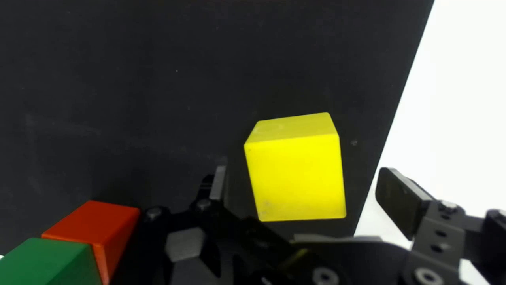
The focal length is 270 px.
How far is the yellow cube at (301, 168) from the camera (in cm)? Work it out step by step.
Real span ~ 4.9 cm
Edges: (249, 174), (341, 164)
Apparent span = sqrt((341 - 249)**2 + (174 - 164)**2) = 93 px
Distance from the camera = focal length * real span / apparent span = 270 * 4.9 / 93 = 14.2 cm
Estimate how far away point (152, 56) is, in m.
0.189
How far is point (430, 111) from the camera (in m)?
0.171
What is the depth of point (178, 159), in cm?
21.3
